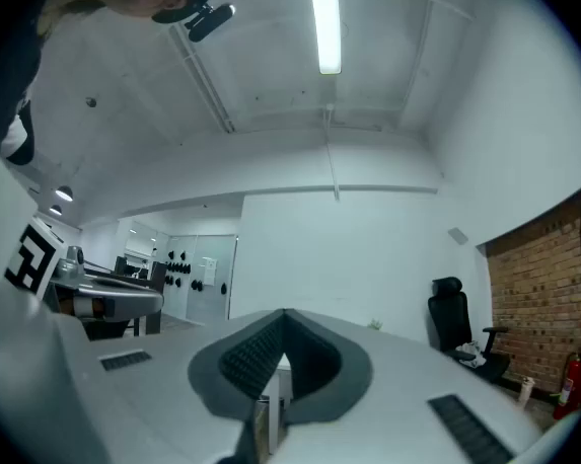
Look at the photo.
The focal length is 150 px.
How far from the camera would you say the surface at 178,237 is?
361.5 centimetres
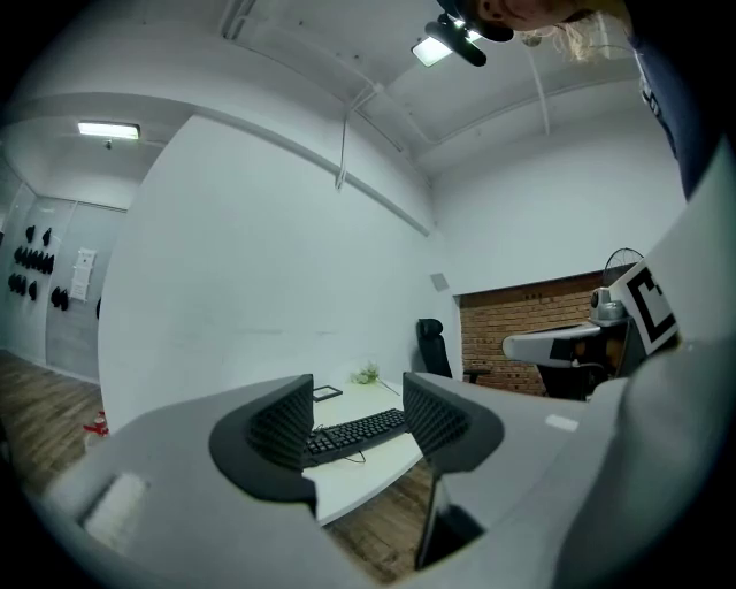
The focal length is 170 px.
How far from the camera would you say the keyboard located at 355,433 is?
38.3 centimetres
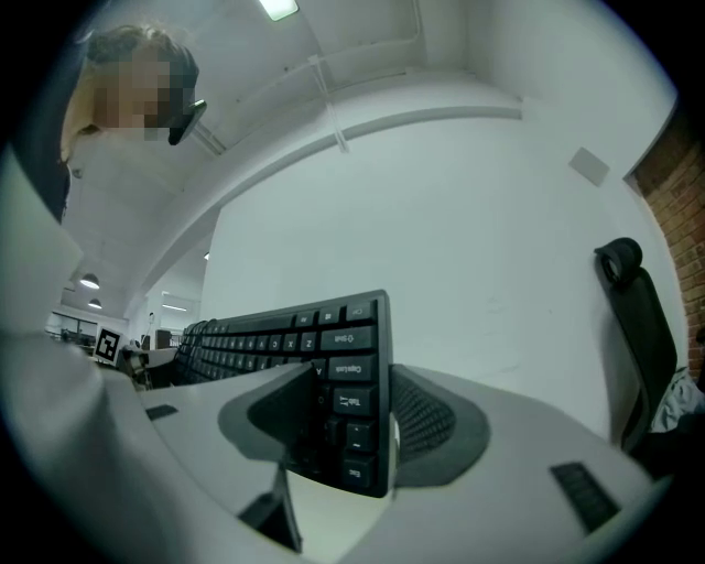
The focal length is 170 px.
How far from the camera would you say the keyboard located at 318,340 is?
11.5 centimetres
